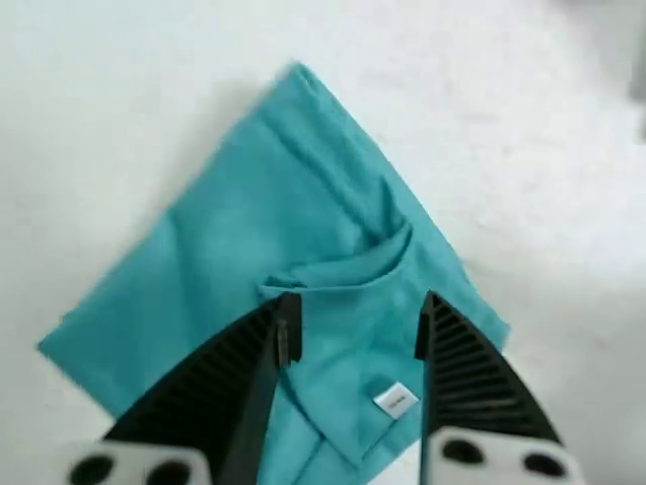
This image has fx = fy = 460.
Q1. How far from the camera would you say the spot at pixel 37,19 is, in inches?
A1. 6.8 in.

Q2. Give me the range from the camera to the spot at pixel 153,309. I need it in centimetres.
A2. 20.2 cm.

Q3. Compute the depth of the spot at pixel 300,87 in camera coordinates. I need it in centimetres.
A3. 17.6 cm.

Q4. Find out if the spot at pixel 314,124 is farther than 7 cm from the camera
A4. Yes.

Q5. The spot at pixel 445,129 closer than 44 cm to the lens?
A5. Yes.

